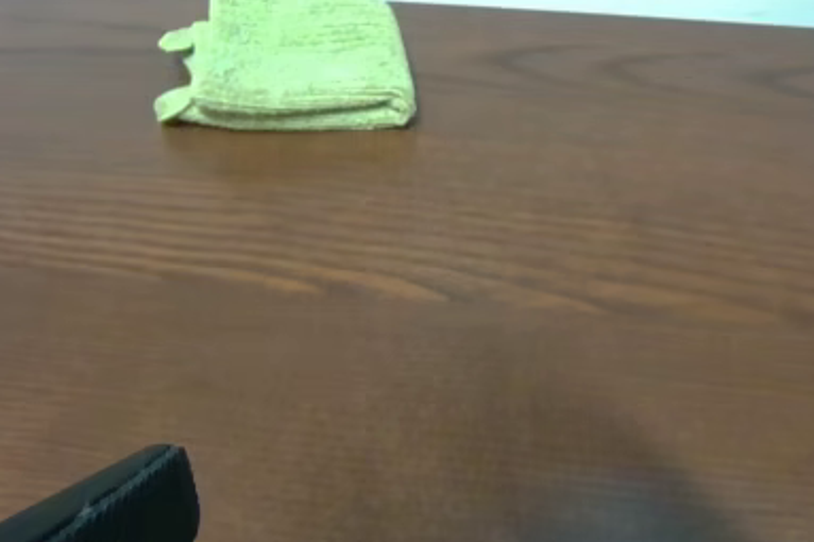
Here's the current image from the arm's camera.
[request] What's the left-right separation from the fingertips to the green cloth near (296,58)? Answer in a sentence.
[reply] The TCP must translate sideways to align with the green cloth near (296,58), by 13.2 centimeters left.
[request] How much more forward travel do the fingers need to be level with the green cloth near (296,58)? Answer in a sentence.
[reply] The approach-axis offset between the TCP and the green cloth near (296,58) is 37.0 centimeters.
